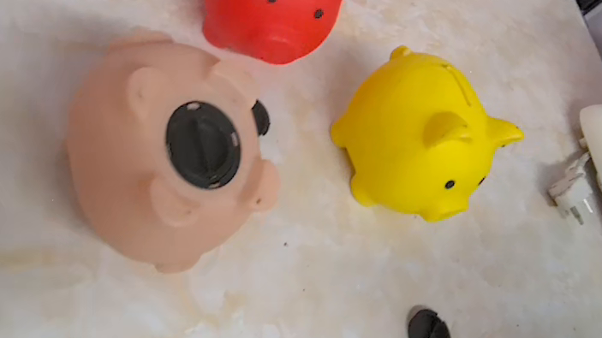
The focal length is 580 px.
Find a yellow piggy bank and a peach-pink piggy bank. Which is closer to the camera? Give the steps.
Yellow piggy bank: at (417, 133), depth ≈ 39.9 cm
Peach-pink piggy bank: at (171, 173), depth ≈ 28.0 cm
Comparison: 28.0 < 39.9
Answer: peach-pink piggy bank
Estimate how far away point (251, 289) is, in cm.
38.3
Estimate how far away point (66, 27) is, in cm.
39.5
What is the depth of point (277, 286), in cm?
39.3
